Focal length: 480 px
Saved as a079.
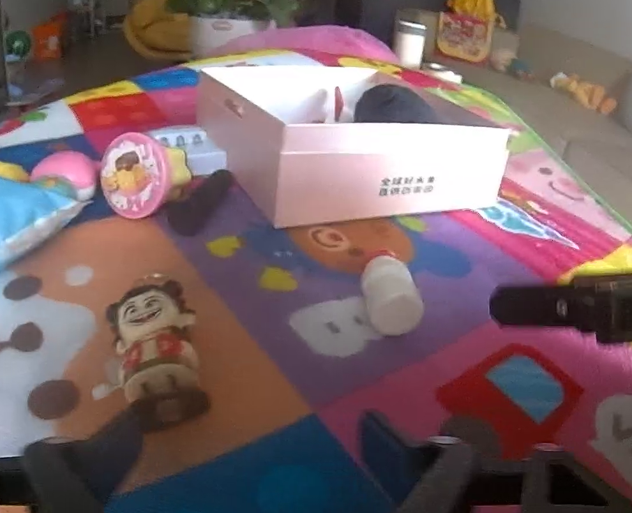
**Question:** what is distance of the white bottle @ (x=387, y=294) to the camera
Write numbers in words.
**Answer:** Two hundred twenty-four millimetres.

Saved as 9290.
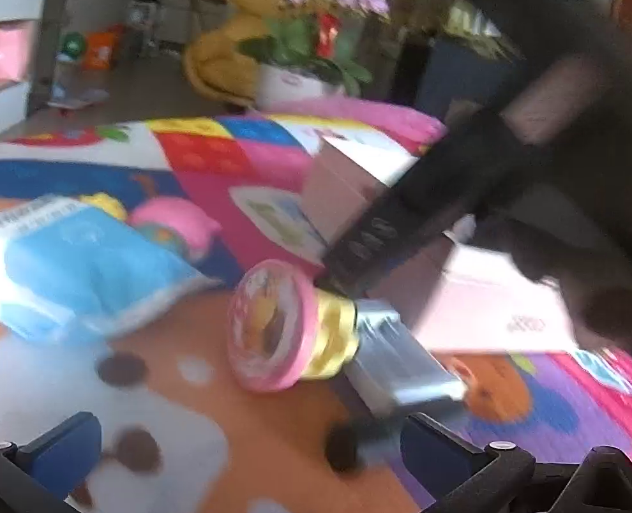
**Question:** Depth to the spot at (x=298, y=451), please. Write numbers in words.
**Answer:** One hundred seventy-nine millimetres.

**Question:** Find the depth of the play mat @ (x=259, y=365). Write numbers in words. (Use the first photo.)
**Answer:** Two hundred one millimetres.

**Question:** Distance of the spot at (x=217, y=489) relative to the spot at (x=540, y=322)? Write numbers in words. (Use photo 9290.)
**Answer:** Two hundred forty-seven millimetres.

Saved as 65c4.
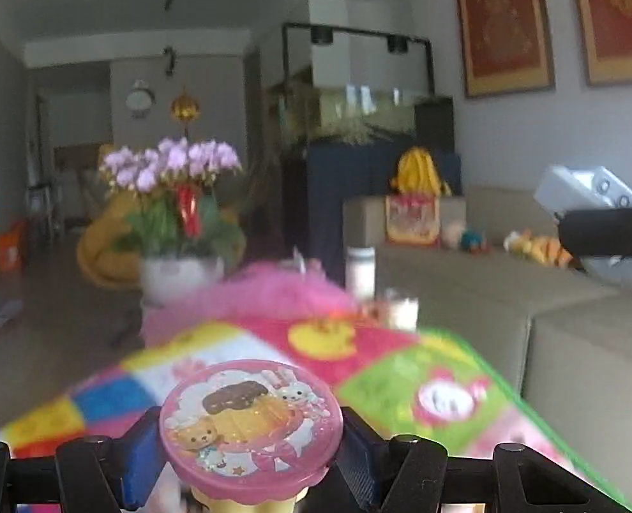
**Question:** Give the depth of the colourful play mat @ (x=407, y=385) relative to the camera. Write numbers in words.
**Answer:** Six hundred thirteen millimetres.

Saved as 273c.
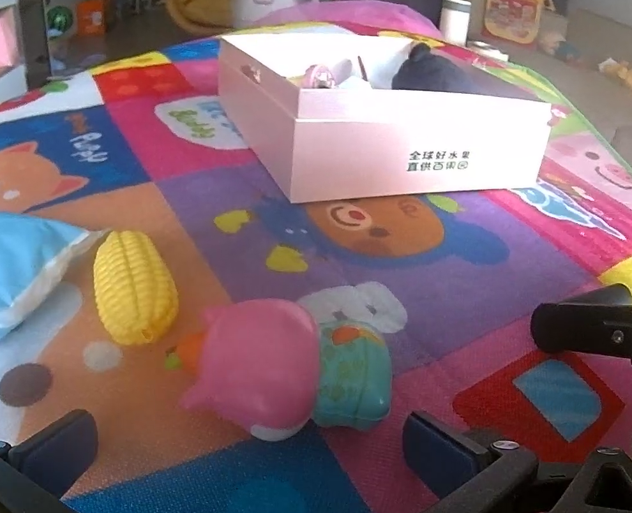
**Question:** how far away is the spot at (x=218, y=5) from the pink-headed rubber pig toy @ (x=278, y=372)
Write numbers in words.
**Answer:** One thousand eight hundred ninety millimetres.

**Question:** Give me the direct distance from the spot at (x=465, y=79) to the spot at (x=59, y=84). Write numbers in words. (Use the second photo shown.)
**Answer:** Two thousand three hundred sixty-five millimetres.

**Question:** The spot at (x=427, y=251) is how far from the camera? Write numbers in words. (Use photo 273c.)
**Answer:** Two hundred fifty millimetres.

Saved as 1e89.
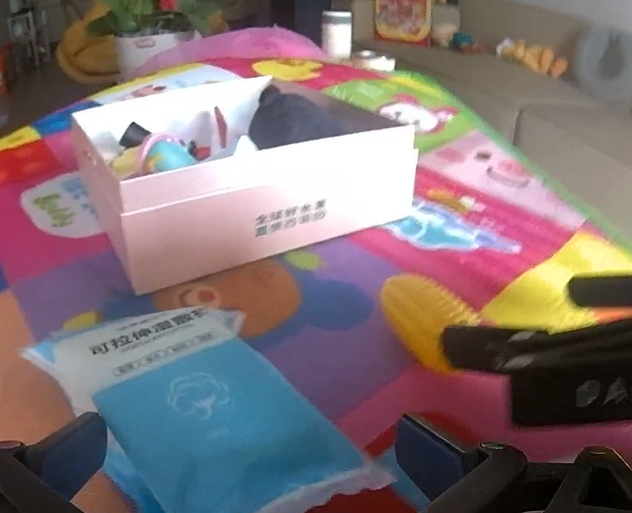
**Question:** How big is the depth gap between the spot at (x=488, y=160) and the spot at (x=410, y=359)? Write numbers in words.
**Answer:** Two hundred eighty millimetres.

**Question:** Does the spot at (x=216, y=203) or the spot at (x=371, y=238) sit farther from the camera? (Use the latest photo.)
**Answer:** The spot at (x=371, y=238).

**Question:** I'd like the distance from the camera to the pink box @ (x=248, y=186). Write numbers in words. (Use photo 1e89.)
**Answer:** Two hundred fifty-seven millimetres.

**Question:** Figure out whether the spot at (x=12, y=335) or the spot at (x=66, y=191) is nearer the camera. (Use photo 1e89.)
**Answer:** The spot at (x=12, y=335).

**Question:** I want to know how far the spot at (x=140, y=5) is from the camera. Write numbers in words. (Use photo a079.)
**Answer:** One thousand seven hundred ninety-four millimetres.

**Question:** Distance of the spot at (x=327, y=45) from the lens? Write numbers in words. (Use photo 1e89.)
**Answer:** Nine hundred ninety-three millimetres.

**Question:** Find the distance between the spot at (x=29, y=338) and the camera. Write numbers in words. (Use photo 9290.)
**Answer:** One hundred seventy-three millimetres.

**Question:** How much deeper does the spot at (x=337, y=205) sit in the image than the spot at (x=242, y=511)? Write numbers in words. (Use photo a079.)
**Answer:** One hundred sixty-nine millimetres.

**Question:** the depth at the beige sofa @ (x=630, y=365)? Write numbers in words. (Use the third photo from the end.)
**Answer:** Nine hundred thirty-eight millimetres.

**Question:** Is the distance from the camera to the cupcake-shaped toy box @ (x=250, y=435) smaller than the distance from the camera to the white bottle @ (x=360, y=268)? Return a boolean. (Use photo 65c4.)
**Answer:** True

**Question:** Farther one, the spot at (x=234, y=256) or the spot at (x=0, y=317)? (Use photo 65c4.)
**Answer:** The spot at (x=0, y=317).

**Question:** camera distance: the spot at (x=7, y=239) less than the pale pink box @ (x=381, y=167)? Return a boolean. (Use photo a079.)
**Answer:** True

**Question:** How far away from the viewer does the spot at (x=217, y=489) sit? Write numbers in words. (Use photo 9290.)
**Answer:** One hundred fifty millimetres.

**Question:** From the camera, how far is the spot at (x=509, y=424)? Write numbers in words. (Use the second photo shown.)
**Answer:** Two hundred thirty-seven millimetres.

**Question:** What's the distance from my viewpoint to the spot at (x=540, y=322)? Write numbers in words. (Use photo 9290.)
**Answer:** Three hundred three millimetres.

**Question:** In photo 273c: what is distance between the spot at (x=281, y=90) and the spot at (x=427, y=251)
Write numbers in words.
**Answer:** One hundred twenty millimetres.

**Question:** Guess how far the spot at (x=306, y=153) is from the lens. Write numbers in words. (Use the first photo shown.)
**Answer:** Two hundred eighty-two millimetres.

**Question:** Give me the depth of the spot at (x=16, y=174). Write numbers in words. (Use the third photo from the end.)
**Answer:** Four thousand three hundred thirty-seven millimetres.

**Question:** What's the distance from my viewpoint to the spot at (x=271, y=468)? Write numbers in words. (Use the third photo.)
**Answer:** One hundred eleven millimetres.

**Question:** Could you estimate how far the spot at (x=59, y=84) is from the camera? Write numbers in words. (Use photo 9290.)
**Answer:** Two thousand five hundred thirty-seven millimetres.

